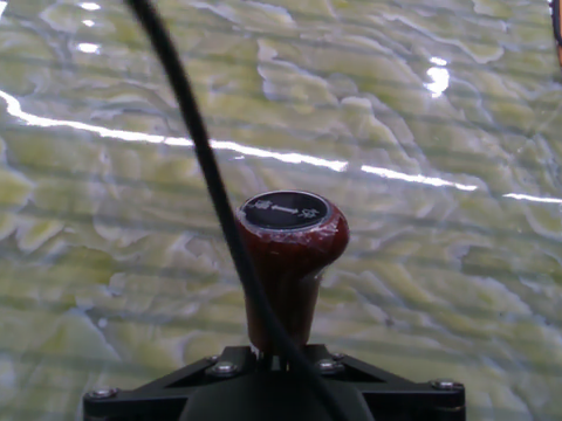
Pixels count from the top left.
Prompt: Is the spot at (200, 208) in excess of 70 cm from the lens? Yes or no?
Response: No.

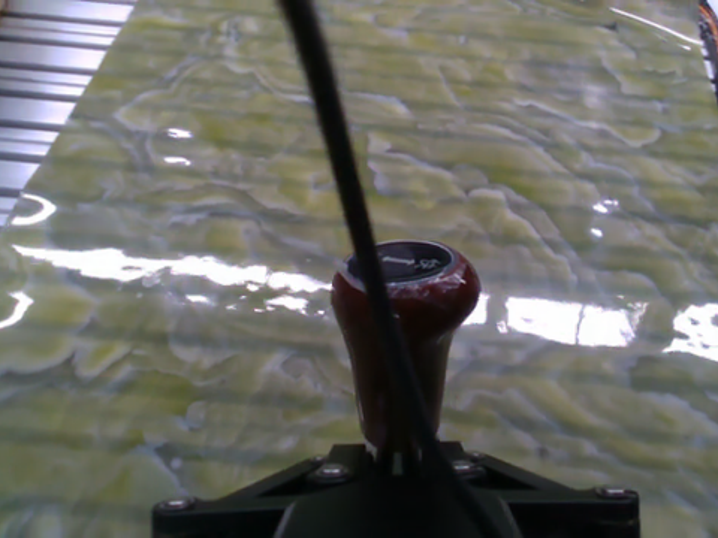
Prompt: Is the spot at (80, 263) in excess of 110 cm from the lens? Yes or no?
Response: No.

